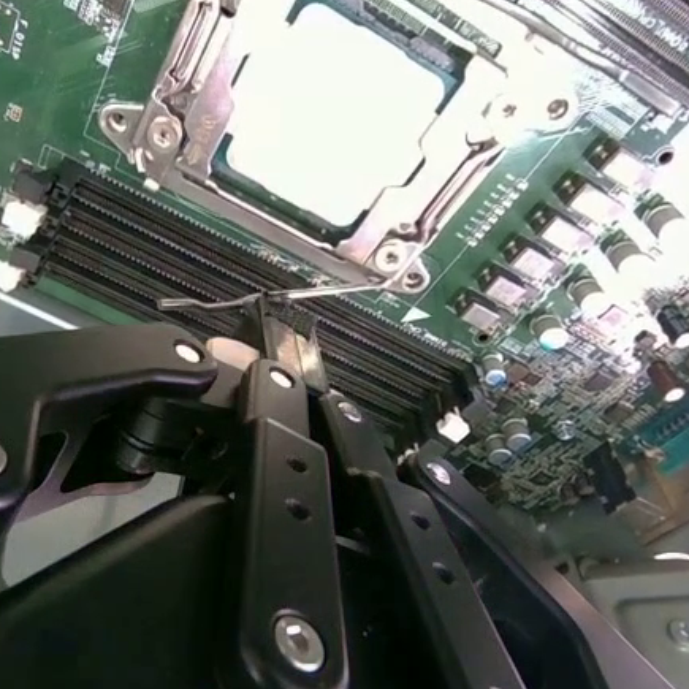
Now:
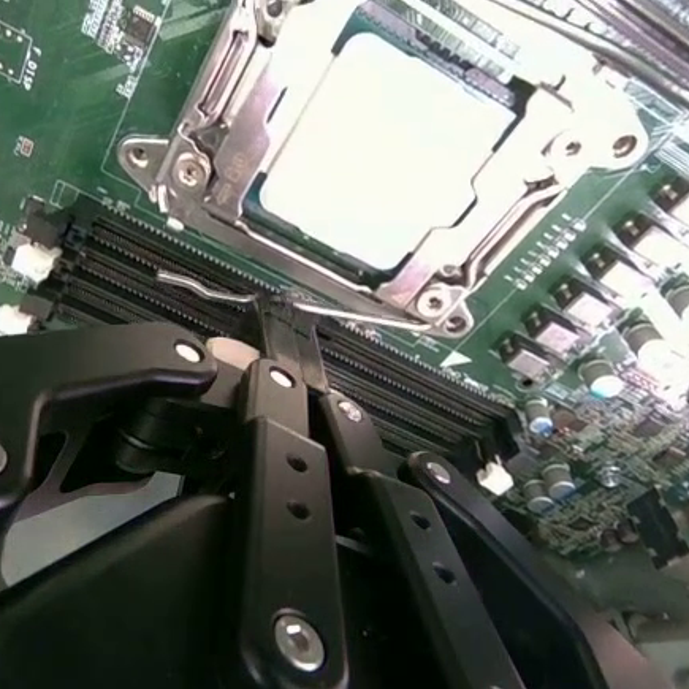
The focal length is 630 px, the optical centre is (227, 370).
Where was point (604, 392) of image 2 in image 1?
[551, 344]
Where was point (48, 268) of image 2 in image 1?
[35, 224]
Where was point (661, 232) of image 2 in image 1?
[595, 190]
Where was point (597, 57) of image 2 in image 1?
[529, 27]
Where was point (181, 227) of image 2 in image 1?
[157, 187]
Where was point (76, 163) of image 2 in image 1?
[61, 128]
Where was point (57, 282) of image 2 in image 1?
[44, 238]
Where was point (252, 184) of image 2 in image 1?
[220, 145]
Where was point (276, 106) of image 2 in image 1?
[239, 72]
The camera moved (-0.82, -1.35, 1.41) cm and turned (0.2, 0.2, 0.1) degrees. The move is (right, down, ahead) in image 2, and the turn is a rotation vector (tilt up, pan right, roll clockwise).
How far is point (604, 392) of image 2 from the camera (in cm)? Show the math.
In image 1: (551, 344)
Lens distortion: small
With the camera's turn undone = (551, 344) rotated by (-0.2, -0.2, -0.1) degrees = (548, 346)
Disparity in x = 548 - 604 = -56 px
Pixels from centre = 548 - 227 = 321 px
Depth = (focal length * move right - pixels from centre * move ahead) / disparity = (630 * (-0.82) - 321 * 1.41) / (-56) = (-516.6 - 452.61) / (-56) = -969.21 / (-56) = 17.3 cm
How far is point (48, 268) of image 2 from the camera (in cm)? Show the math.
In image 1: (35, 224)
Lens distortion: small
With the camera's turn undone = (35, 224) rotated by (-0.2, -0.2, -0.1) degrees = (32, 226)
Disparity in y = 226 - 268 = -42 px
Pixels from centre = 226 - 370 = -144 px
Depth = (focal length * move down - pixels from centre * move ahead) / disparity = (630 * (-1.35) - (-144) * 1.41) / (-42) = (-850.5 - (-203.04)) / (-42) = -647.46 / (-42) = 15.4 cm
